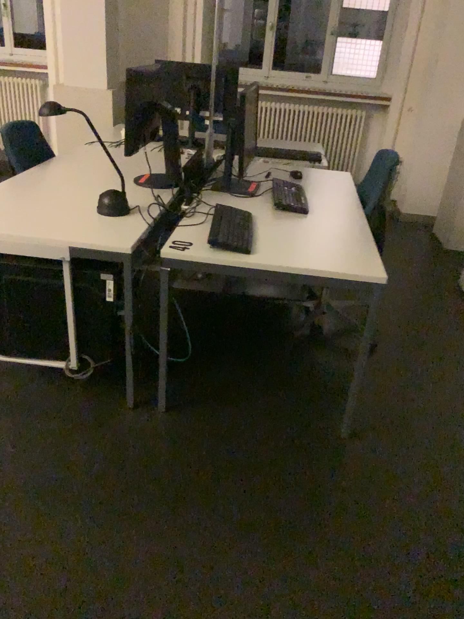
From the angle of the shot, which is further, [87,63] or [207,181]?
[87,63]

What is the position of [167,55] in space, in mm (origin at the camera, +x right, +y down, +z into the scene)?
(-594, -2281, 4738)

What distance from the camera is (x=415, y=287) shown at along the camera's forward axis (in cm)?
354

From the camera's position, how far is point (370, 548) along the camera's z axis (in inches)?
64.8

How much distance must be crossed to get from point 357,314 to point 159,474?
1.52 meters

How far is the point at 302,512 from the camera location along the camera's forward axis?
175cm

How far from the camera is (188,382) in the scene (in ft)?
7.84

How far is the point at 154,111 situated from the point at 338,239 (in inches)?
40.6

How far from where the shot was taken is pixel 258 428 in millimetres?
2137

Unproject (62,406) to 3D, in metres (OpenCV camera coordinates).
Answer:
(-0.70, 0.43, 2.14)

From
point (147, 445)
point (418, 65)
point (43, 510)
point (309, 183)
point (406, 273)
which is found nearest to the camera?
point (43, 510)

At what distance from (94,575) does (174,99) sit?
2878mm

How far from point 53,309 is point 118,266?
1.16 ft

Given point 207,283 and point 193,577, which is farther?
point 207,283

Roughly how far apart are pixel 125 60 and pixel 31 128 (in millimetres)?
2330

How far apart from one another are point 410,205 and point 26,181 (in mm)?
3575

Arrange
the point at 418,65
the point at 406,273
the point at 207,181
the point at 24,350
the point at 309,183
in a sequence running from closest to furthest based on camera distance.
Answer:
1. the point at 24,350
2. the point at 207,181
3. the point at 309,183
4. the point at 406,273
5. the point at 418,65

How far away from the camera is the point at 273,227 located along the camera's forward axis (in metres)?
2.18

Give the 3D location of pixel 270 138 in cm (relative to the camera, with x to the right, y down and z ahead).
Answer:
(36, -148, 461)

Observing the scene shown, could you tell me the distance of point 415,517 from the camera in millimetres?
1775

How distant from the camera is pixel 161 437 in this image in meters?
2.04

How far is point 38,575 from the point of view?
58.2 inches

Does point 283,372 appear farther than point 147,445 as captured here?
Yes
